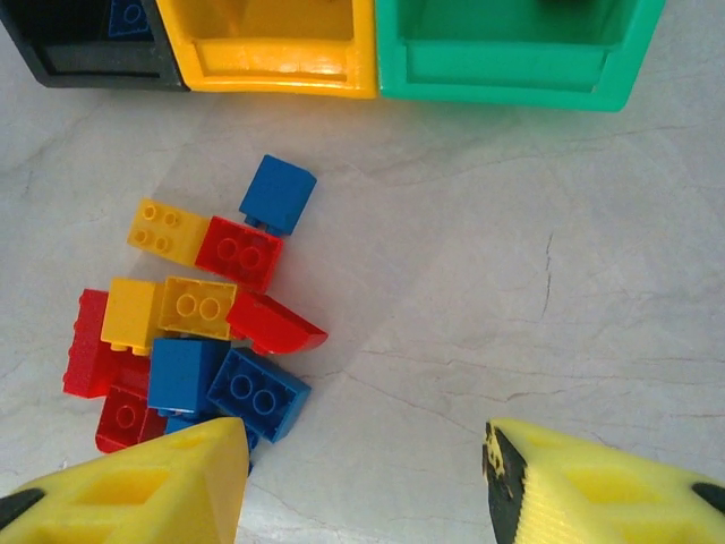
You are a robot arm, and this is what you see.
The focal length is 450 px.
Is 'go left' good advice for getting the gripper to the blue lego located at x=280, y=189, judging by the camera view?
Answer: yes
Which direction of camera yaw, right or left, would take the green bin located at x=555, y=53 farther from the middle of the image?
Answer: left
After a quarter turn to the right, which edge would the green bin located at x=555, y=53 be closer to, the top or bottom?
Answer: bottom
